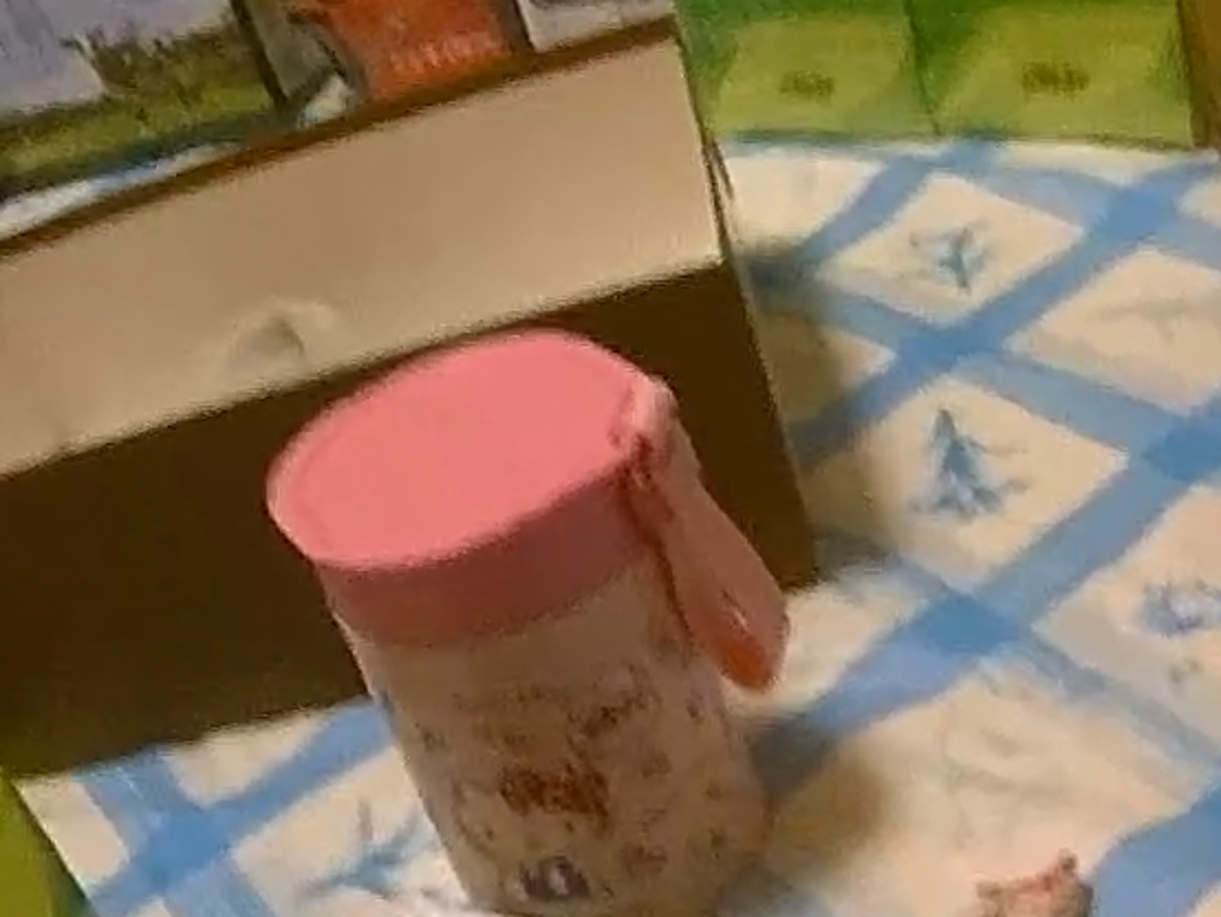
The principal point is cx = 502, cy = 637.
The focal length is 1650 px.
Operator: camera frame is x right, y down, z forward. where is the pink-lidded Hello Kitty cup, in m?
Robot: (0.005, -0.009, 0.366)
